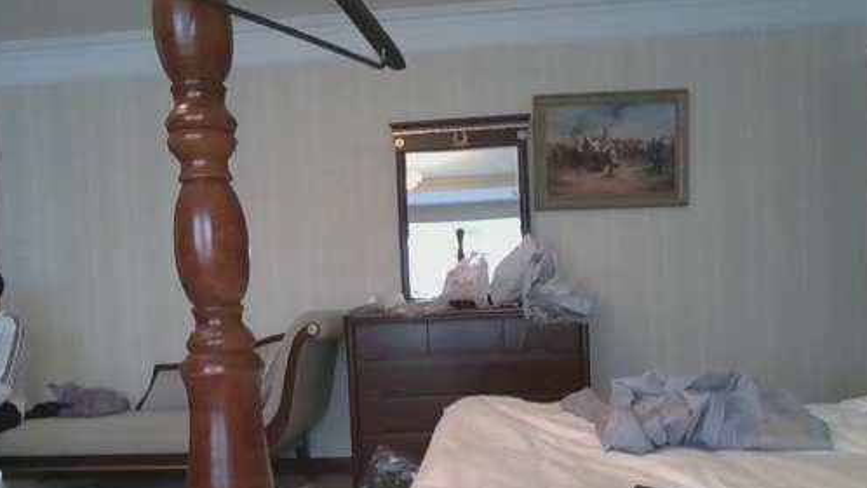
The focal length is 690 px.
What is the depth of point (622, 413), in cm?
120.2
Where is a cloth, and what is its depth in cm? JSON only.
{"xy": [709, 410], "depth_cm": 120.1}
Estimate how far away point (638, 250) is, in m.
3.685
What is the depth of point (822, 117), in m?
3.578
